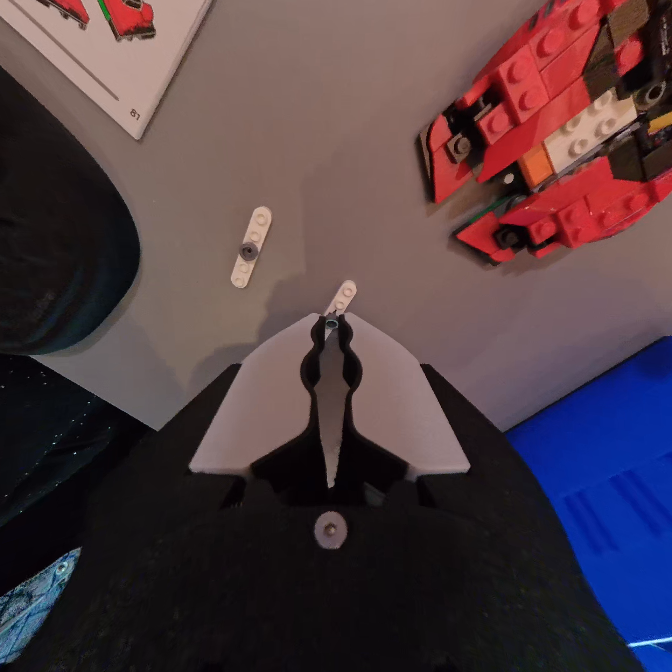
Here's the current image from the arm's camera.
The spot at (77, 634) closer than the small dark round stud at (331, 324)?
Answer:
Yes.
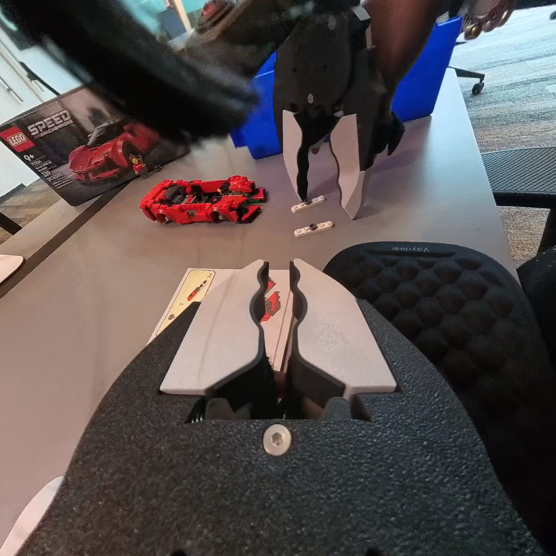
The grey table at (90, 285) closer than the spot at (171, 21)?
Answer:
Yes.
